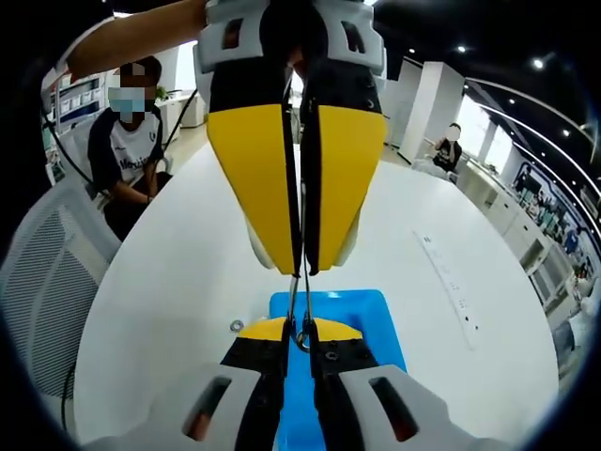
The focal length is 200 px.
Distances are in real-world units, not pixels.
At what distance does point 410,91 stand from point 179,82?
200.08 inches

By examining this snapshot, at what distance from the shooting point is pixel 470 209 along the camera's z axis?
0.62 metres

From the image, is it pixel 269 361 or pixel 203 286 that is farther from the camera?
pixel 203 286

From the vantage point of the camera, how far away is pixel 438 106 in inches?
105.28

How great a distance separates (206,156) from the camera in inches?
20.49

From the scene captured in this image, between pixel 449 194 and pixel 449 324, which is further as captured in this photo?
pixel 449 194

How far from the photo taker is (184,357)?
150 millimetres

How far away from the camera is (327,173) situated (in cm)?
5.2

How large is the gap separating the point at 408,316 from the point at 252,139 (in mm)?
292

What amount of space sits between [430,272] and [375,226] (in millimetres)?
146

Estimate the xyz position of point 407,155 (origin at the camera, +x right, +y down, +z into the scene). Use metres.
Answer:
(2.242, -1.590, 3.645)

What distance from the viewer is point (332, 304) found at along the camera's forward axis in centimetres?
20.3

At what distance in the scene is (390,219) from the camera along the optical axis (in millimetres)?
416

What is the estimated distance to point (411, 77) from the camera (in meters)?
2.88

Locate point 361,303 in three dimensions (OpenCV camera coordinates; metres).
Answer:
(0.066, 0.084, 0.209)

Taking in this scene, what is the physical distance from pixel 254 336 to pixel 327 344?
0.111 ft

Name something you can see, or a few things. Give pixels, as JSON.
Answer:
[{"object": "tweezers", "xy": [293, 294]}]

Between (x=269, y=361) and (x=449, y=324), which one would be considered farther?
(x=449, y=324)
